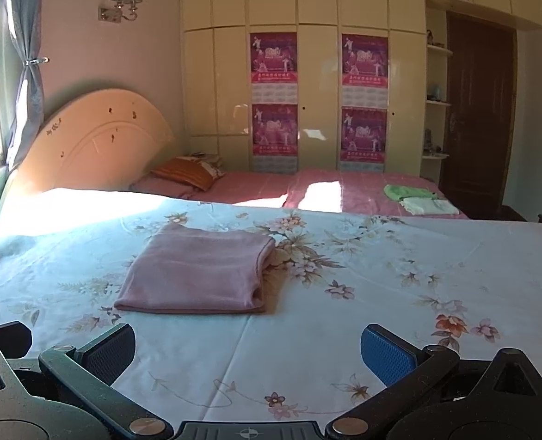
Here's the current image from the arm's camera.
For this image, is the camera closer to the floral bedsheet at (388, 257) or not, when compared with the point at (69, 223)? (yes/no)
Yes
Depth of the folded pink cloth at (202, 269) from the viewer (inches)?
Maybe 24 in.
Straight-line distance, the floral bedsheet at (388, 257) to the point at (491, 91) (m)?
Approximately 3.26 m.
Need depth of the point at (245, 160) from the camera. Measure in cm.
It's roughly 300 cm from the lens.
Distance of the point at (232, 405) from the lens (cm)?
About 35 cm.
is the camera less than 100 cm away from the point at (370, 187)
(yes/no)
No
